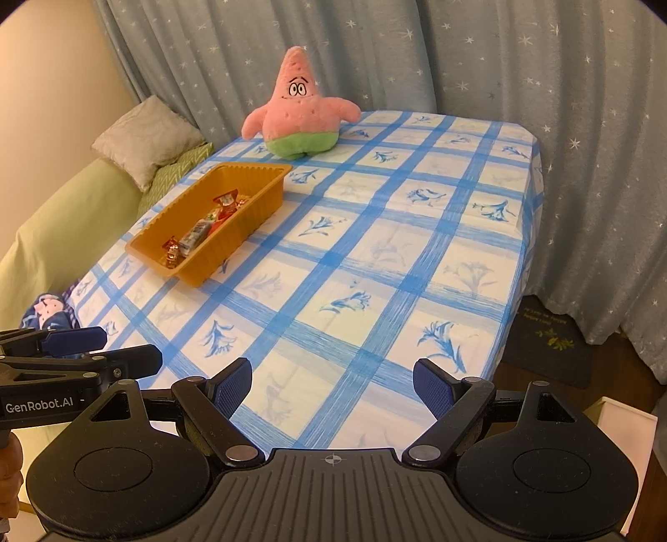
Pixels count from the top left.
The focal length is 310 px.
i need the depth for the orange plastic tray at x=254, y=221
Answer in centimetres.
47.9 centimetres
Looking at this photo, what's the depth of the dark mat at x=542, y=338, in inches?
37.6 inches
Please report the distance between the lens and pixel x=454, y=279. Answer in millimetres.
335 millimetres
